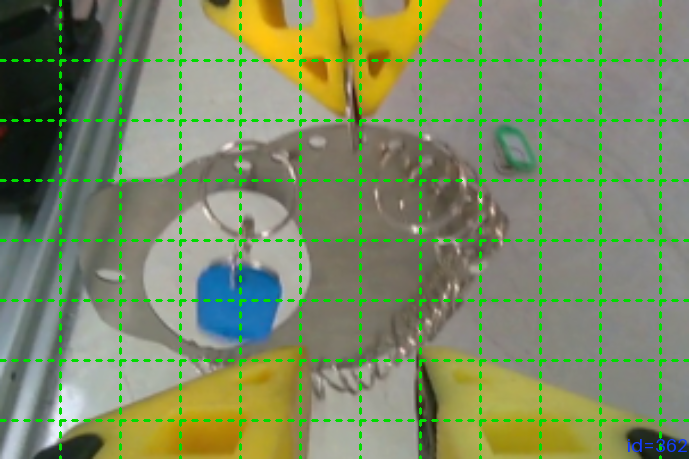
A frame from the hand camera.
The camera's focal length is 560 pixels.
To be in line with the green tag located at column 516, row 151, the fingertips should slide 11 cm to the right.
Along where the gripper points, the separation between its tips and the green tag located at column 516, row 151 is 30 cm.
